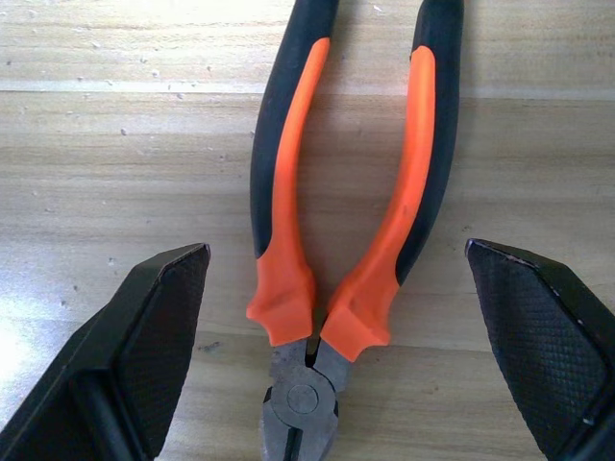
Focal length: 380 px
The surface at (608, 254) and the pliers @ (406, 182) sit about 2.8 inches from each other.
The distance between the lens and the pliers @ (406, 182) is 4.0 inches.
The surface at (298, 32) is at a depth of 4.0 inches.
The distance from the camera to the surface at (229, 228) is 5.0 inches.
